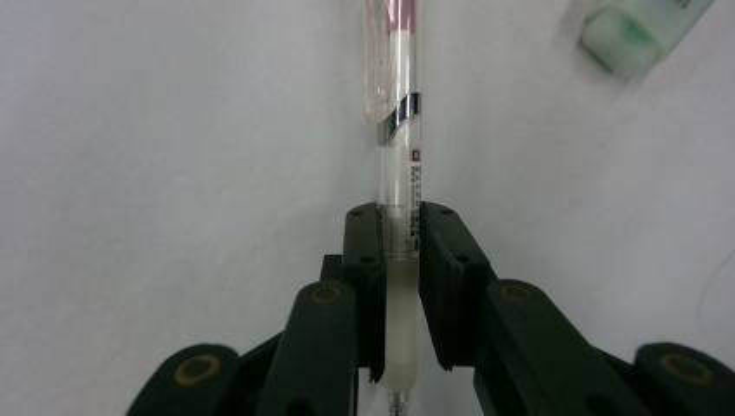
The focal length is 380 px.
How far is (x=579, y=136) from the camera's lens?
0.398 ft

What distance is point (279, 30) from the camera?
0.364 feet

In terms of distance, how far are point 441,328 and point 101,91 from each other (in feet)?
0.374

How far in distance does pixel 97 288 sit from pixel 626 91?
0.583 feet

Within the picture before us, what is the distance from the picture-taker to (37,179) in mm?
109

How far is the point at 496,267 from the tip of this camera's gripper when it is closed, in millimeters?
36

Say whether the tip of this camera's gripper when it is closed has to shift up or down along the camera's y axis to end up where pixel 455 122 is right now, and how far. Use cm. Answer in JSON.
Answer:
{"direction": "up", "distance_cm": 3.4}

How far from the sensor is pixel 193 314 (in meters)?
0.117

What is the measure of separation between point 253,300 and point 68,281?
55mm

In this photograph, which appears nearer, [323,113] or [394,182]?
[394,182]

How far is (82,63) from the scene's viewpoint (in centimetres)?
10.8

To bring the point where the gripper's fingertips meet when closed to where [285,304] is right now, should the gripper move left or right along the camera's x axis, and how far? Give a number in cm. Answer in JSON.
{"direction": "left", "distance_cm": 3.6}

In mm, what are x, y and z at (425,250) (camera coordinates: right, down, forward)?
(14, 10, 88)

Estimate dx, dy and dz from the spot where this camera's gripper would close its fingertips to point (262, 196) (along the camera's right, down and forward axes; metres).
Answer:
(-0.042, -0.011, 0.002)

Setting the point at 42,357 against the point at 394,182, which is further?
the point at 42,357

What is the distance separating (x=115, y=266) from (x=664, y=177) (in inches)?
7.03

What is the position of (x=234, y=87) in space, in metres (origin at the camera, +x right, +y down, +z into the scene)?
(-0.039, -0.036, 0.112)

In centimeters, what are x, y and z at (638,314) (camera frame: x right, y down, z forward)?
(9.4, 3.7, 12.9)

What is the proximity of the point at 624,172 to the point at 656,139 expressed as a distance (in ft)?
0.049

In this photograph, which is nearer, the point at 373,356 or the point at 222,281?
the point at 373,356

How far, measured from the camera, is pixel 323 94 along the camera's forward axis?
114mm

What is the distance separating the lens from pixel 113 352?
0.116 m

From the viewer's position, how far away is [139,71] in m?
0.109

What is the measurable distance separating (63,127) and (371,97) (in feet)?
0.297

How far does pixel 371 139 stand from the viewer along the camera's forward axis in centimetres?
11.6
